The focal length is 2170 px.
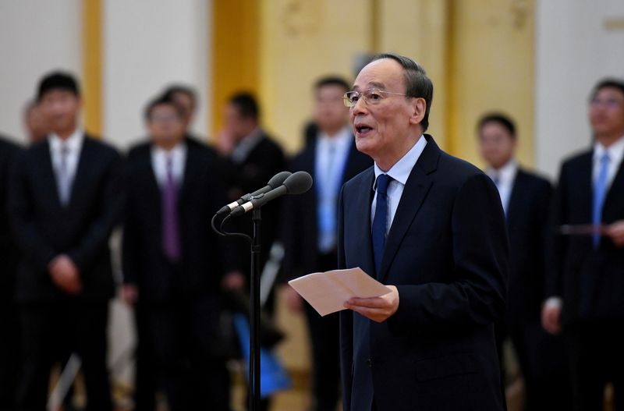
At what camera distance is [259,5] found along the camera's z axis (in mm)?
17328

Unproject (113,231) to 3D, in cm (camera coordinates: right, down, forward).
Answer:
(-116, 15, 1271)

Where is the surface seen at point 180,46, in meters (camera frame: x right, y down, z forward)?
(-1.00, -1.21, 16.44)

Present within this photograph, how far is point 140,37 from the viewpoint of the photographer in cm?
1656

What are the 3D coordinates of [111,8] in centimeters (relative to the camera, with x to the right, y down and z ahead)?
(-155, -152, 1672)

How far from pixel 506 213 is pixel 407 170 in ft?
19.1

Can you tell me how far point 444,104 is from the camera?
620 inches

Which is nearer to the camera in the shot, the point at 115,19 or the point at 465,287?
the point at 465,287

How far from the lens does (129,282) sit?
1277cm

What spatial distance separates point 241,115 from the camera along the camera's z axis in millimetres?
15484

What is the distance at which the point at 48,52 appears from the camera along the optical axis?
57.1 ft

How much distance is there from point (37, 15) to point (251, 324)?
1163 centimetres

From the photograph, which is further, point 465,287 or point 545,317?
point 545,317

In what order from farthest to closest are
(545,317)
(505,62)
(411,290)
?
(505,62), (545,317), (411,290)

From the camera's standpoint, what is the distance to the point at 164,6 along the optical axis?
16.5 meters

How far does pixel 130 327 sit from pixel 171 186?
12.5 feet

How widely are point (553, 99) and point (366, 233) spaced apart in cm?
705

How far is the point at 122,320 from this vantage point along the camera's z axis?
16578 mm

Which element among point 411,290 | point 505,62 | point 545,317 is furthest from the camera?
point 505,62

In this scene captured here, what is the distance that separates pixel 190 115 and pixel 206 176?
5.95 ft

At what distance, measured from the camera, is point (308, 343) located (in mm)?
14930

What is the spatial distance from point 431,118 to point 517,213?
12.0 ft

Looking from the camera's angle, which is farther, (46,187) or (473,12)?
(473,12)
